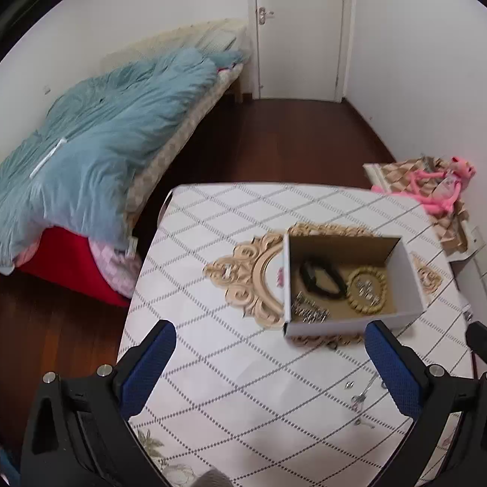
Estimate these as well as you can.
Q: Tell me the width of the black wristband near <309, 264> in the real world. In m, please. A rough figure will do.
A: It's about 0.07 meters across.
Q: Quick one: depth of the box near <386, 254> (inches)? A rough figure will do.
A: The depth is 13 inches.
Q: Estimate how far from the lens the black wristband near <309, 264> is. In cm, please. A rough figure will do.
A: Maybe 35 centimeters.
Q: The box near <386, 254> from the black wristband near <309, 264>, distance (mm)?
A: 128 millimeters
